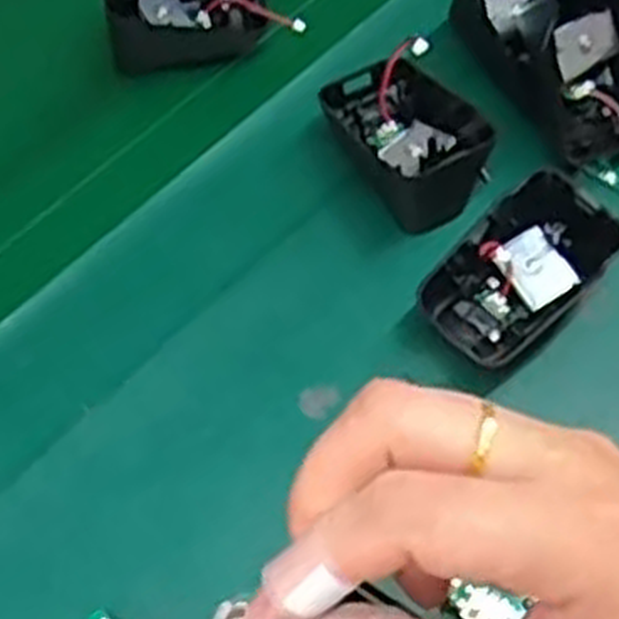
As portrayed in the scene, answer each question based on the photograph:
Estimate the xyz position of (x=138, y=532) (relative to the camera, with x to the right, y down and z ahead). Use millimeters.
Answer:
(-58, 75, 352)

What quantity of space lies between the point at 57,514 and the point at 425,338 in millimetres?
147

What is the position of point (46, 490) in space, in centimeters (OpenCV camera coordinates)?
(-9.1, 6.2, 36.1)

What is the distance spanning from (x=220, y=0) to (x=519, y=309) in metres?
0.193

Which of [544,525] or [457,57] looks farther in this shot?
[457,57]

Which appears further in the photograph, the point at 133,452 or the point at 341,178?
the point at 341,178

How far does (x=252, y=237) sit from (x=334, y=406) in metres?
0.079

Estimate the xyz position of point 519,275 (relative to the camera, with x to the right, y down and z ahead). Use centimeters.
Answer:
(7.6, -1.2, 39.2)

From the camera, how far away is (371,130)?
16.93 inches

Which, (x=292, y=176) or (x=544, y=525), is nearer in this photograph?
(x=544, y=525)

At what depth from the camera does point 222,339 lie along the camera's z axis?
1.281 feet

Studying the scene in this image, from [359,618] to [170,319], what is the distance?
19.8 centimetres

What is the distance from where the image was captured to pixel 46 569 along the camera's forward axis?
34.4 cm

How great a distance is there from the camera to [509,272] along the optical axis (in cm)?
39.1

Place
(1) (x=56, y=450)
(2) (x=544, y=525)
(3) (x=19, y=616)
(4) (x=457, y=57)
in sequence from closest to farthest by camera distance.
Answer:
(2) (x=544, y=525)
(3) (x=19, y=616)
(1) (x=56, y=450)
(4) (x=457, y=57)

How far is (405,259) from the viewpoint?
0.413 metres

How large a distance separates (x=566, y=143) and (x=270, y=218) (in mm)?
119

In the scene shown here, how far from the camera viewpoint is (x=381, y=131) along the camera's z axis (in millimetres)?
428

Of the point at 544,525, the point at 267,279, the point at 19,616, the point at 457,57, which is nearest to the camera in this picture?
the point at 544,525

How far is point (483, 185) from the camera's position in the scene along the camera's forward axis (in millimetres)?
432

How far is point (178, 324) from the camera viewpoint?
15.48 inches

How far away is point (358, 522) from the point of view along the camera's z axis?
20.4 cm

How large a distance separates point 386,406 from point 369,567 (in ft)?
0.117
